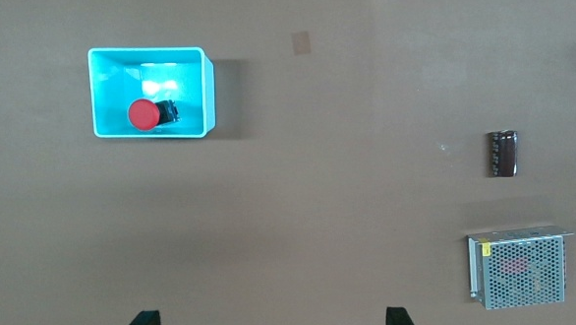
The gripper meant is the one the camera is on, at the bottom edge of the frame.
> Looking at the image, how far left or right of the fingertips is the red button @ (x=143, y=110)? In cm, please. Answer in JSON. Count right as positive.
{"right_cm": -18.1}
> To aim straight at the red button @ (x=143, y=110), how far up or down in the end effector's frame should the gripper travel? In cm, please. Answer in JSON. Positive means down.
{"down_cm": -11.2}
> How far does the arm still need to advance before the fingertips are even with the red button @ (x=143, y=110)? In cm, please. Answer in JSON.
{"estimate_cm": 30.7}
